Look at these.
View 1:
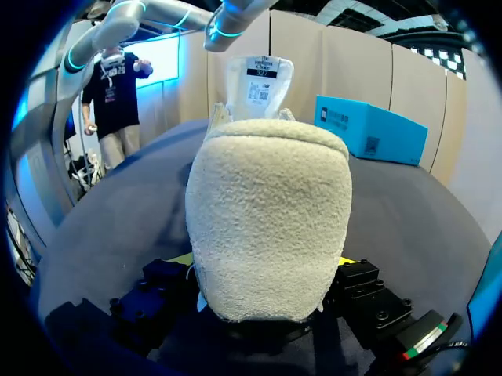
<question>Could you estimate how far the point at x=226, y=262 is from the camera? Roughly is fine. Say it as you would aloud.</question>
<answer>fifty-three millimetres</answer>
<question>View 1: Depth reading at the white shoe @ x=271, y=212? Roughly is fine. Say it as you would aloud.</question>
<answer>forty-nine millimetres</answer>
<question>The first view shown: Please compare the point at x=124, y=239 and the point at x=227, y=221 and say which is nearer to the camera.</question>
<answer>the point at x=227, y=221</answer>
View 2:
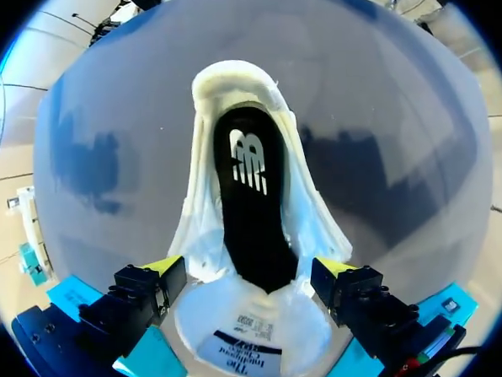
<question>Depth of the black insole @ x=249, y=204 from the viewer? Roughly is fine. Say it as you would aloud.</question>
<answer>one hundred fifty-nine millimetres</answer>
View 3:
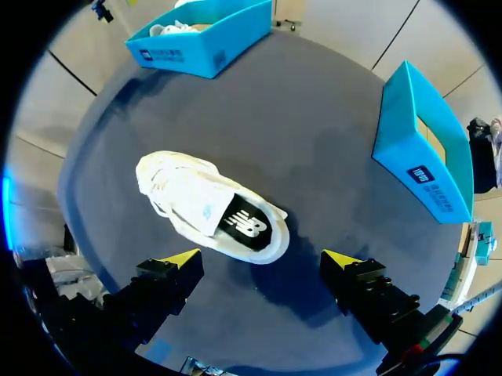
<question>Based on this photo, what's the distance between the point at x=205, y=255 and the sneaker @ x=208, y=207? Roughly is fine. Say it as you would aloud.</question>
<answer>one hundred thirty-two millimetres</answer>
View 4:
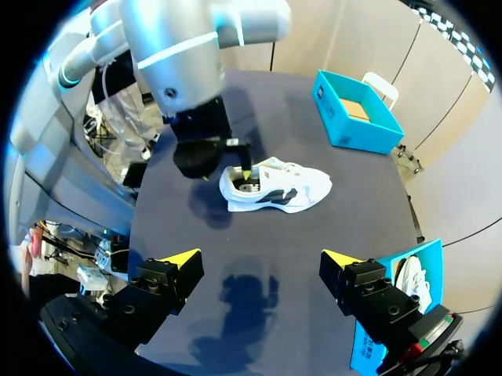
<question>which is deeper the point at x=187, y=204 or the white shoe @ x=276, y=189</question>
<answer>the point at x=187, y=204</answer>
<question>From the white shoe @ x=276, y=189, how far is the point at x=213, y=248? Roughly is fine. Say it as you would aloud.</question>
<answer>two hundred nine millimetres</answer>
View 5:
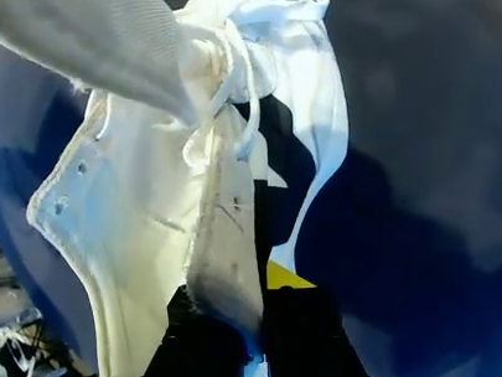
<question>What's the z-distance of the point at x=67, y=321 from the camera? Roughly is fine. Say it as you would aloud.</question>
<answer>three hundred three millimetres</answer>
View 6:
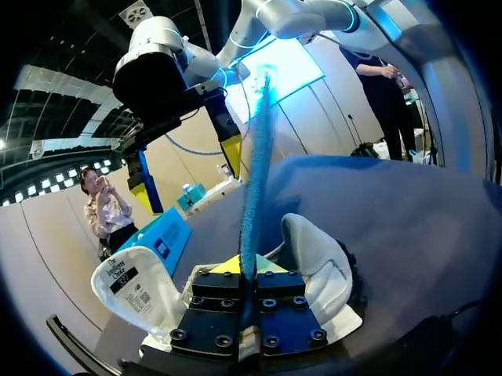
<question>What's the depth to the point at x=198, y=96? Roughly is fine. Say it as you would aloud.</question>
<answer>one hundred forty-six millimetres</answer>
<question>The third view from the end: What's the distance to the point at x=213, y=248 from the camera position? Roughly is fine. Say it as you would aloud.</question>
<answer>three hundred seventy-seven millimetres</answer>
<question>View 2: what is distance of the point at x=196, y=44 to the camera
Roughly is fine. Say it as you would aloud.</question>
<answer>one hundred eighty-three millimetres</answer>
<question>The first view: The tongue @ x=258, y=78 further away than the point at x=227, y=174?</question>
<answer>yep</answer>
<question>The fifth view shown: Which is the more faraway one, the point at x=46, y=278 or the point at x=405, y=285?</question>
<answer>the point at x=46, y=278</answer>
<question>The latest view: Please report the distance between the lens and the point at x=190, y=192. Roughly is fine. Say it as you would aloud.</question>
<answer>one thousand eight hundred millimetres</answer>
